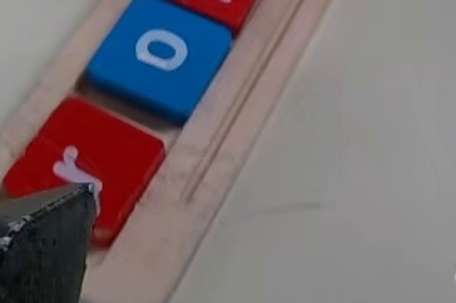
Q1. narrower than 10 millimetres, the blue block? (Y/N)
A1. N

